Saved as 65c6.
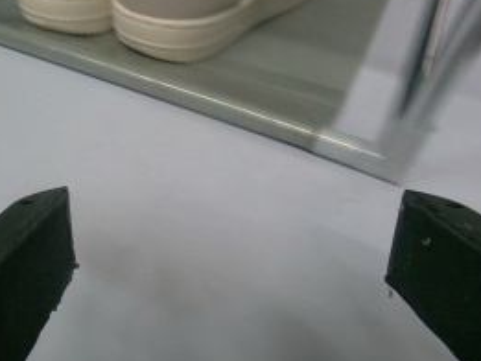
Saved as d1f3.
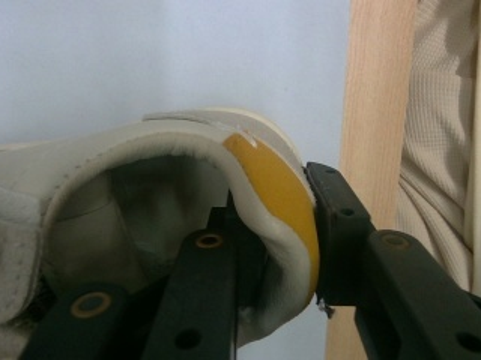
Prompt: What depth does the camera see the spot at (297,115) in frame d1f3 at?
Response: 12.8 cm from the camera.

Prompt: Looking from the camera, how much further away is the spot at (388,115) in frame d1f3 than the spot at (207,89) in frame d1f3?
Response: Something like 3.2 cm.

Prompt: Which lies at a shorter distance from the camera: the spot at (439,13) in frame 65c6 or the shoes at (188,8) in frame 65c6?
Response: the shoes at (188,8) in frame 65c6

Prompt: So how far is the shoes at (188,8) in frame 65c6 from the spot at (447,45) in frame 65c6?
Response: About 10.9 cm apart.

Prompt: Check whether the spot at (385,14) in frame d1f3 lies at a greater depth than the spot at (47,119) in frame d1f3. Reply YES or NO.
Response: YES

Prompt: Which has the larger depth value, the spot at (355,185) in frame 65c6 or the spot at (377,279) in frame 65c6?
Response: That would be the spot at (355,185) in frame 65c6.

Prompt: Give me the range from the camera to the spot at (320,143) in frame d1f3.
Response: The depth is 13.1 cm.

